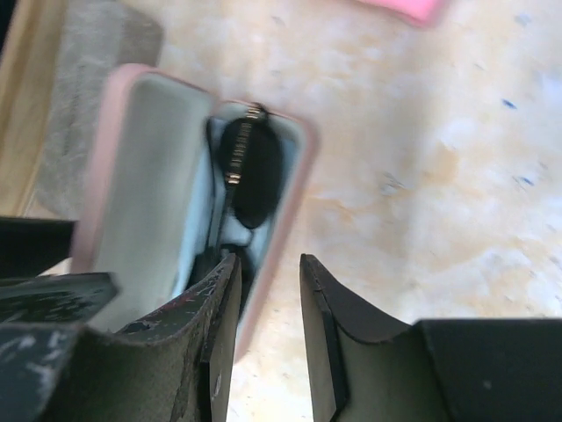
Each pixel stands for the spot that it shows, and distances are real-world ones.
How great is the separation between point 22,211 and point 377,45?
1.161ft

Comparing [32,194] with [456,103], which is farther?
[32,194]

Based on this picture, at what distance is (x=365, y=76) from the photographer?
179mm

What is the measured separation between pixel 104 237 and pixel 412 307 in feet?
0.502

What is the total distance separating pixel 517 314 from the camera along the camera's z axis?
15.1 cm

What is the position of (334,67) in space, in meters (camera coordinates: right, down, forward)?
(0.029, -0.080, 0.187)

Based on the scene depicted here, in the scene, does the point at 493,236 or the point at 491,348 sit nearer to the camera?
the point at 491,348

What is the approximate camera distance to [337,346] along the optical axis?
0.063 meters

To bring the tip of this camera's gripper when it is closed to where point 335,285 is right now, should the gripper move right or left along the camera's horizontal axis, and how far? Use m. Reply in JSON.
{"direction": "right", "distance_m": 0.021}

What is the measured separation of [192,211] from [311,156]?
0.284 feet

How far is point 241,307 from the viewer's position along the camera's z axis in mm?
217

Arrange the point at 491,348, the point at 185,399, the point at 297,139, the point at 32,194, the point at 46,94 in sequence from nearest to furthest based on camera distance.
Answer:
1. the point at 491,348
2. the point at 185,399
3. the point at 297,139
4. the point at 46,94
5. the point at 32,194

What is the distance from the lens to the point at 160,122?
0.588 feet

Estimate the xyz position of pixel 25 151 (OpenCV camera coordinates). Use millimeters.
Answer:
(-224, -54, 298)

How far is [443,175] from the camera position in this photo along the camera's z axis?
16.4cm

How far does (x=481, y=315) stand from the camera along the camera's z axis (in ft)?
0.519

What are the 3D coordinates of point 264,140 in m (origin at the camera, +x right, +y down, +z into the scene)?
(-0.009, -0.040, 0.185)

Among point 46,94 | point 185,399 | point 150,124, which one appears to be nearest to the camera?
point 185,399

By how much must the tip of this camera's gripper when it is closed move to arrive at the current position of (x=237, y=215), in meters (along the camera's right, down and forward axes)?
(-0.022, -0.019, 0.053)

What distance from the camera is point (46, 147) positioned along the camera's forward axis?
0.864 ft

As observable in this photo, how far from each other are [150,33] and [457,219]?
0.228 meters

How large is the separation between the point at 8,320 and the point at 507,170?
0.693ft

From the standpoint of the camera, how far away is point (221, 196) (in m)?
0.203

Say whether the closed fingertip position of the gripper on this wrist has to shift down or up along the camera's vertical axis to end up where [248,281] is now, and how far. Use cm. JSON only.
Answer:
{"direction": "down", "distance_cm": 2.2}

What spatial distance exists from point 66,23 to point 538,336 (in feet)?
1.031

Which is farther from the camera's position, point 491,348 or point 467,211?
point 467,211

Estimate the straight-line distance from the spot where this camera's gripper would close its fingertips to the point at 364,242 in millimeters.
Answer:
59
